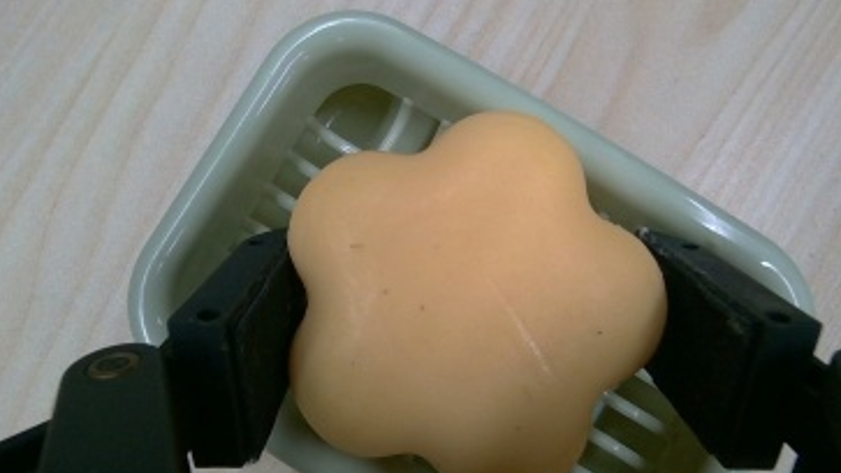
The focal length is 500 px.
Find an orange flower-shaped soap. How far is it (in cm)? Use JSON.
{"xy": [485, 293], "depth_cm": 7.6}
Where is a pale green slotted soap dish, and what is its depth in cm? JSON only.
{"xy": [360, 84], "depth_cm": 11.7}
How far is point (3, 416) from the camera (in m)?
0.127
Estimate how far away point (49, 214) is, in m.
0.131
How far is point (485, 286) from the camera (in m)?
0.076
